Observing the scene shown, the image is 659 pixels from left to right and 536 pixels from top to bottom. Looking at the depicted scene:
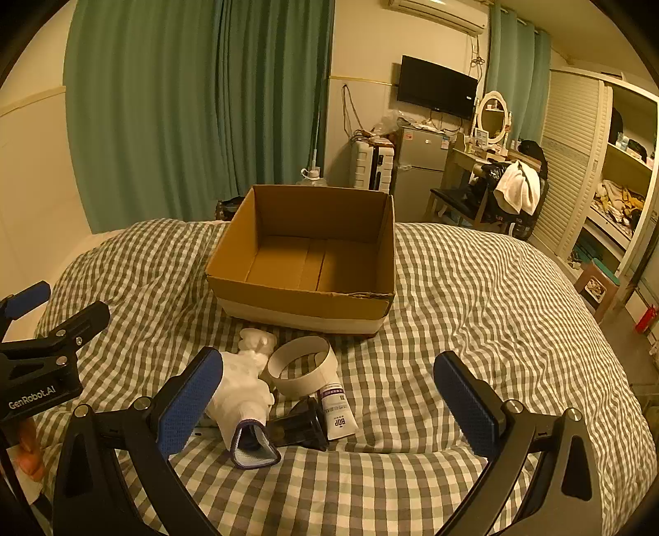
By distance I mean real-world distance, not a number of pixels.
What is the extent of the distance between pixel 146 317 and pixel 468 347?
0.512 meters

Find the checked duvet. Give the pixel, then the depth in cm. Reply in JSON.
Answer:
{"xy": [474, 296], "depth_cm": 39.4}

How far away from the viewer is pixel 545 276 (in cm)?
47.4

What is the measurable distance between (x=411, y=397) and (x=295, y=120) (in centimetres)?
225.5

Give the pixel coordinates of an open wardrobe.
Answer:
[617,185]

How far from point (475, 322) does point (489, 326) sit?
2.9 centimetres

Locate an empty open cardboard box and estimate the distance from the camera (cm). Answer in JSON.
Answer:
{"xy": [304, 263], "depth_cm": 42.2}

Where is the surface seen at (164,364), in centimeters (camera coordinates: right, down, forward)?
(-23.1, 12.5, 29.0)

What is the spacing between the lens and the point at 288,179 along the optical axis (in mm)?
2210

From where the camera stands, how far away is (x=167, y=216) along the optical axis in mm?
1317

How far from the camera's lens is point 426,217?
183.1cm

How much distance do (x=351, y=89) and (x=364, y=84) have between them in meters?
0.124

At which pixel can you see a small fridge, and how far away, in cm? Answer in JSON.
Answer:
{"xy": [419, 164], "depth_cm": 174.5}

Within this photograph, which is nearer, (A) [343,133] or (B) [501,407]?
(B) [501,407]

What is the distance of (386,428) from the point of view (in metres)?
0.232

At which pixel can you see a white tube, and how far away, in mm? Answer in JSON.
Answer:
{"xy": [337, 412], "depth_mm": 244}

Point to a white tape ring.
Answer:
(303, 365)

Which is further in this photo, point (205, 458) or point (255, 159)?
point (255, 159)

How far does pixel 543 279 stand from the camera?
460mm

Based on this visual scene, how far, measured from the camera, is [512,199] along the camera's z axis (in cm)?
101.1

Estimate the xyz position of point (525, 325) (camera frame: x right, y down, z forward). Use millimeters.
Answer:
(366, 92, 363)

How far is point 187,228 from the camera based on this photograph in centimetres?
49.3

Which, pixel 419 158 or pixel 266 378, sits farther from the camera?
pixel 419 158
